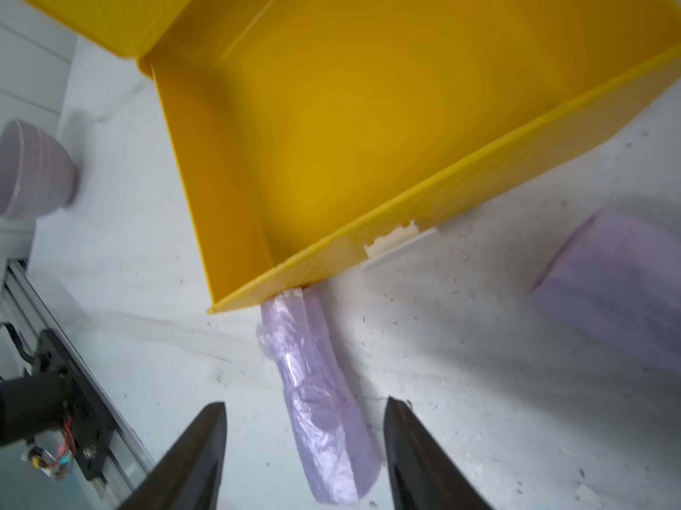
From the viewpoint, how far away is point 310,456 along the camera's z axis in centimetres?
15.1

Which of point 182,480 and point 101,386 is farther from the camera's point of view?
point 101,386

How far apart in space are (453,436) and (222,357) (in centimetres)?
16.5

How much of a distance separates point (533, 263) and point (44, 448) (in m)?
0.520

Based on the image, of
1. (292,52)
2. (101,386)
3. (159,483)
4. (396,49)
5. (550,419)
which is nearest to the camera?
(159,483)

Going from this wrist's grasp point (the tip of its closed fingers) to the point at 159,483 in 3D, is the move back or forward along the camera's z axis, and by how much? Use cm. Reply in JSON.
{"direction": "back", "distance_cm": 3.7}

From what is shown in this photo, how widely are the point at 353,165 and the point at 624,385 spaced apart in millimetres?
155

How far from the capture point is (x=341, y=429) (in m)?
0.147

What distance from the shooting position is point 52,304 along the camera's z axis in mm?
358

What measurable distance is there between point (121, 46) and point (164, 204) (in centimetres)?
14.3

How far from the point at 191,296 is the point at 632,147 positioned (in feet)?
0.929

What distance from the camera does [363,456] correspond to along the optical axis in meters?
0.152

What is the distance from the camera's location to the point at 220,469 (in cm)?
8.5

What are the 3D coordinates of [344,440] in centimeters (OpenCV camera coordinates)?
(0.1, 8.7, 14.6)

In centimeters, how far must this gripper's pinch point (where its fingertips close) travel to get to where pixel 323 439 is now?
6.5

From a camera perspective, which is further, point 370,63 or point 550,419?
point 370,63

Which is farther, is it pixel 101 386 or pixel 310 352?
pixel 101 386

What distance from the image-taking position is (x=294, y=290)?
0.162 meters

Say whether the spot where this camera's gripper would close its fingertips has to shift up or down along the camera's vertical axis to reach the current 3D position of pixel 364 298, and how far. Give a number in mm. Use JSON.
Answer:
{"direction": "up", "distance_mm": 26}

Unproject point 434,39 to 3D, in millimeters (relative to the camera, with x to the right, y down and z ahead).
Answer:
(51, -113, 169)

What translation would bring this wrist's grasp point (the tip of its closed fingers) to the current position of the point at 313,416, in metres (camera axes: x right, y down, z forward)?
(-0.003, 0.029, 0.056)

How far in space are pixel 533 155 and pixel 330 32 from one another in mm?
157

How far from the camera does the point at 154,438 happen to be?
0.246 m

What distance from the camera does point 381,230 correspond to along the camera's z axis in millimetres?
125

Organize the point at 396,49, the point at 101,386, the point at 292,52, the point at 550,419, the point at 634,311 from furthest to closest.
the point at 101,386 → the point at 292,52 → the point at 396,49 → the point at 550,419 → the point at 634,311

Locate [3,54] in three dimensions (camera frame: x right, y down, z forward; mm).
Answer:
(-492, -274, 358)

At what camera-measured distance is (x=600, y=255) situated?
11.1 centimetres
